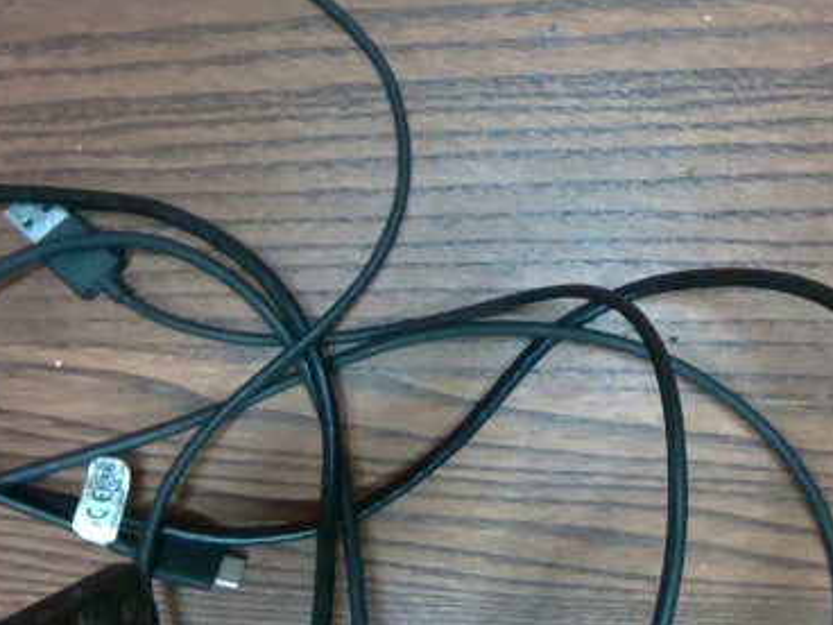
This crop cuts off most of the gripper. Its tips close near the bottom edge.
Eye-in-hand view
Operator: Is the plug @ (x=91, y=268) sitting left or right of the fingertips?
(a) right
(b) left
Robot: (b) left
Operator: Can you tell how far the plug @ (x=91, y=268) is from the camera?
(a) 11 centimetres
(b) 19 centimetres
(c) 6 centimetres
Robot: (b) 19 centimetres
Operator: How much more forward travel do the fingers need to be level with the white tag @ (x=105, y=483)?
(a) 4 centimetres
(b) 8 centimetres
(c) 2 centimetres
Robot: (b) 8 centimetres
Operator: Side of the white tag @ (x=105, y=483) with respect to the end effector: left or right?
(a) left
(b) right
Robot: (a) left
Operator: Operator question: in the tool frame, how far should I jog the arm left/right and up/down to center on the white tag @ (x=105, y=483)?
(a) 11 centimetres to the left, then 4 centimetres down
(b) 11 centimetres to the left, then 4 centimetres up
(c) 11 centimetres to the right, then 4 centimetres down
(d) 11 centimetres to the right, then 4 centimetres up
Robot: (a) 11 centimetres to the left, then 4 centimetres down
